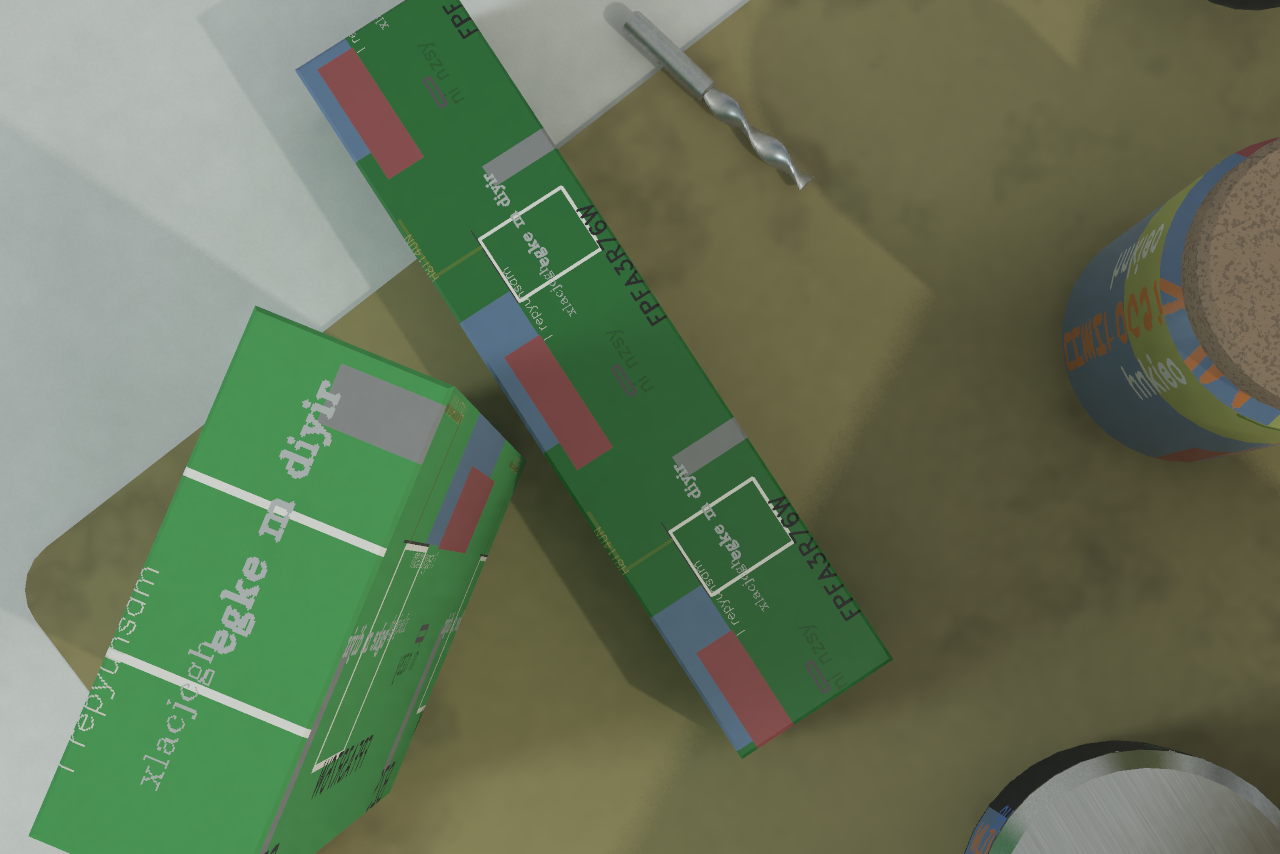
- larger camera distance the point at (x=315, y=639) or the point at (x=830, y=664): the point at (x=830, y=664)
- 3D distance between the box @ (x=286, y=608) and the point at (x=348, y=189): 22 cm
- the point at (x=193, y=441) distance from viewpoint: 49 cm
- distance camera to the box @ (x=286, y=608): 30 cm
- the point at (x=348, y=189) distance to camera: 50 cm
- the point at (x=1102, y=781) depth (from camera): 45 cm
